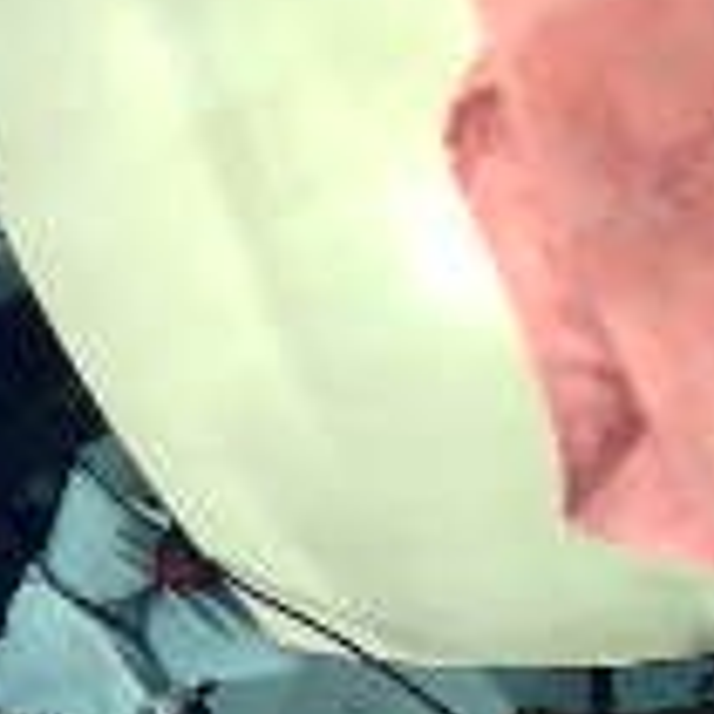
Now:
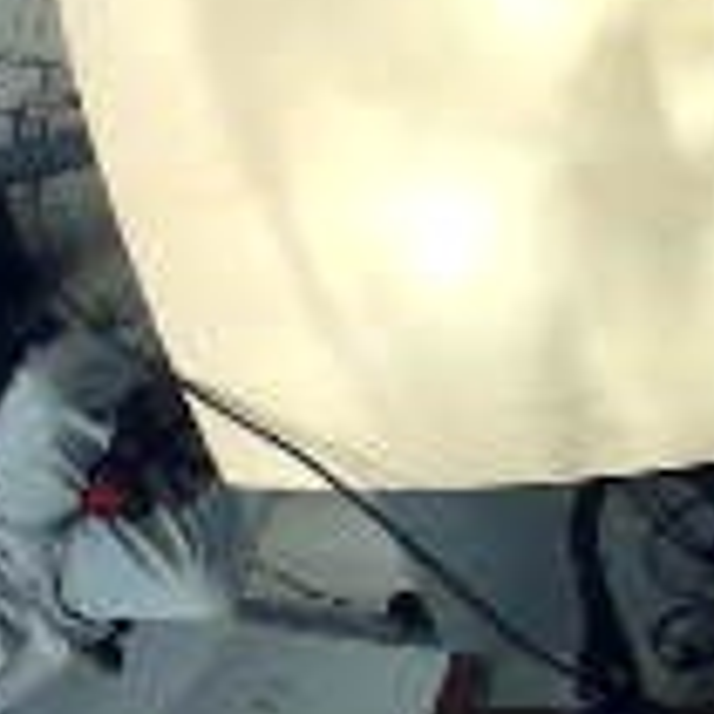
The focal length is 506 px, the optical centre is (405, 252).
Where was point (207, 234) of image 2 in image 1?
[214, 484]
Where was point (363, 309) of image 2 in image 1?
[375, 558]
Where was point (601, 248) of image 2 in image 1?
hidden
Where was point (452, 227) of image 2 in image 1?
[448, 511]
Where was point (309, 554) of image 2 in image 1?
hidden
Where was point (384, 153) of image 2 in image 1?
[368, 448]
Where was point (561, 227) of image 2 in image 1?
[558, 516]
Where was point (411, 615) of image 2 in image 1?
hidden
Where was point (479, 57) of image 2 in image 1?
[452, 372]
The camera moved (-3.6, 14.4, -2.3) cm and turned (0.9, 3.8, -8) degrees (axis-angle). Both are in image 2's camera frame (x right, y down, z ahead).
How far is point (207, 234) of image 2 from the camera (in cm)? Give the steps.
Same point in image 1: (214, 484)
Lens distortion: too large to triangulate
Depth by eye ≈ 30.7 cm
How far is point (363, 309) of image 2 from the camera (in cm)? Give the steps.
Same point in image 1: (375, 558)
Lens distortion: too large to triangulate
Depth by eye ≈ 28.4 cm
